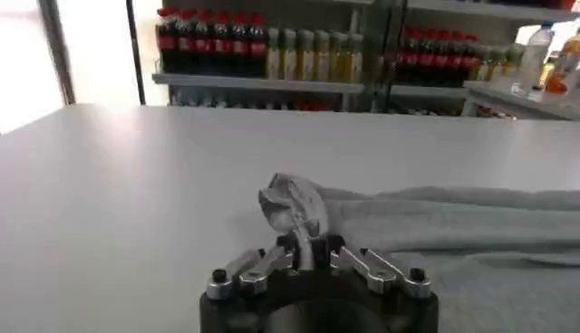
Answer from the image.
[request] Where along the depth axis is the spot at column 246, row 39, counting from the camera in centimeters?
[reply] 120.5 centimetres
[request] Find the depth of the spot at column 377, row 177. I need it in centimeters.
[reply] 34.6 centimetres
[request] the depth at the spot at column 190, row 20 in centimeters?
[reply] 117.4 centimetres
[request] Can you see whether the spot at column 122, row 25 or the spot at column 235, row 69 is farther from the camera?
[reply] The spot at column 122, row 25
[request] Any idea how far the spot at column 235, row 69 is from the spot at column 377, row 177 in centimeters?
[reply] 105.7 centimetres
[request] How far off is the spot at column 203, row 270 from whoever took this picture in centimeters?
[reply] 20.0 centimetres
